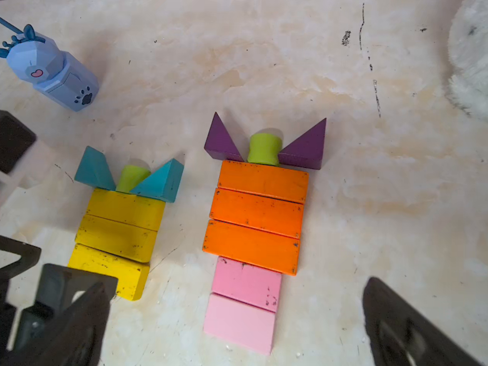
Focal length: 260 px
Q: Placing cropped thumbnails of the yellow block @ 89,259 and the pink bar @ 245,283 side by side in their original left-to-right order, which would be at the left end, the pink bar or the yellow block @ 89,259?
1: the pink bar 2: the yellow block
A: 2
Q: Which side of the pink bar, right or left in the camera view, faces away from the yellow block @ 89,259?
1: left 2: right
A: 2
